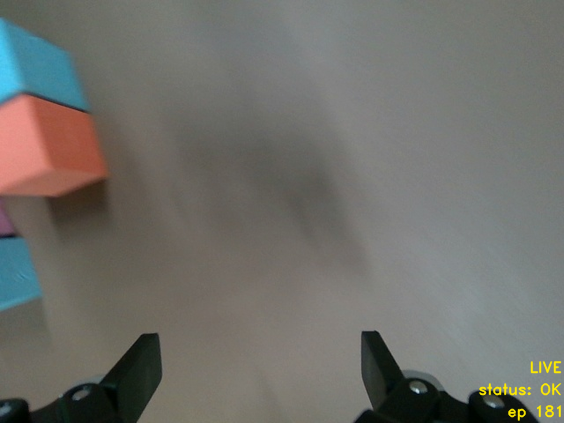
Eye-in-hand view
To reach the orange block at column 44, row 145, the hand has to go left.
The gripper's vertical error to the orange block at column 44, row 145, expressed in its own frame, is 0.10 metres up.
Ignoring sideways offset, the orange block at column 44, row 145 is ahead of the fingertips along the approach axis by 0.11 metres.
